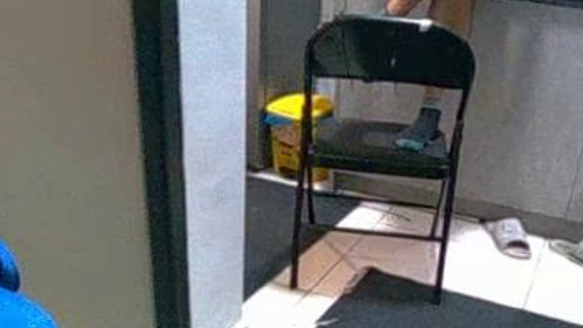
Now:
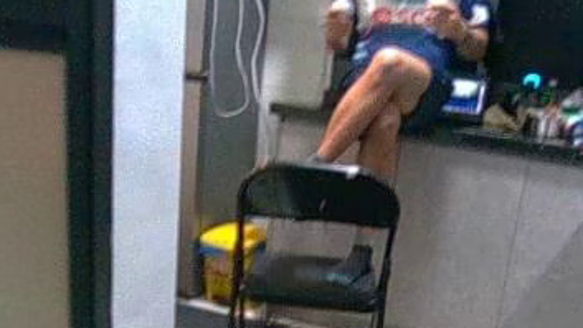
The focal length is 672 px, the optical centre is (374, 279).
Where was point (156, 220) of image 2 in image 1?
[223, 73]
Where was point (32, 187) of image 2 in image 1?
[98, 32]
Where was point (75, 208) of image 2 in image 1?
[142, 56]
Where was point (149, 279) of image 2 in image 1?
[219, 136]
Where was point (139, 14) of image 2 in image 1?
out of view
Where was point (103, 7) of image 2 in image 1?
out of view
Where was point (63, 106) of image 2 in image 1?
out of view
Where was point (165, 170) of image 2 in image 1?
[231, 19]
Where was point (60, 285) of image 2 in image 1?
[132, 139]
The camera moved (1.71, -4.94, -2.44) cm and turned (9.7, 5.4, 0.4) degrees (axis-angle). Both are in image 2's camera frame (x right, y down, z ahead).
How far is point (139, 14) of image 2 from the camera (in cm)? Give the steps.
Match in image 1: out of view, so can't triangulate
Depth by eye ≈ 99.1 cm
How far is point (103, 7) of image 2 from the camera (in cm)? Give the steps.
Match in image 1: out of view, so can't triangulate
Depth by eye ≈ 91.5 cm
